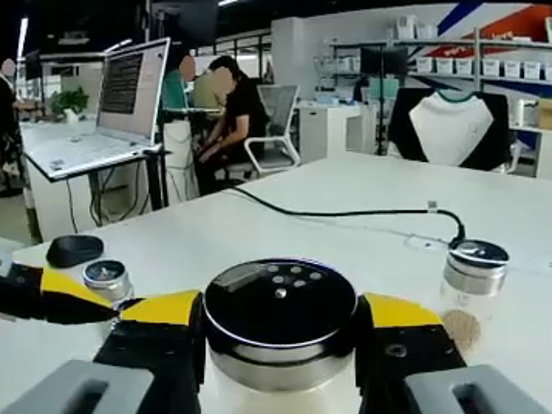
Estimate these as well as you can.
Q1. what is distance of the spot at pixel column 305, row 145 to the camera
(in metres)
A1. Roughly 3.546 m from the viewpoint.

Q2. Who is nearer to the camera, the spot at pixel column 517, row 16 or the brown-spice jar at column 469, row 289?
A2. Closer: the brown-spice jar at column 469, row 289

Q3. Could you figure out which of the spot at pixel column 442, row 405 and the spot at pixel column 424, row 200 is farther away?
A3. The farther one is the spot at pixel column 424, row 200.

Q4. I'm trying to tell which is farther from the camera, the spot at pixel column 514, row 302 or the spot at pixel column 345, row 204.
A4. It's the spot at pixel column 345, row 204.

Q5. For this image, determine the depth of the spot at pixel column 497, row 27. (in metres)
A5. That's 3.435 m.

Q6. Work out how far the spot at pixel column 442, row 405 is from the brown-spice jar at column 469, row 289. (in metres)
A6. About 0.201 m apart.

Q7. Say how far the spot at pixel column 424, row 200 is from the spot at pixel column 497, row 27. (in metres)
A7. 4.755 m or so.

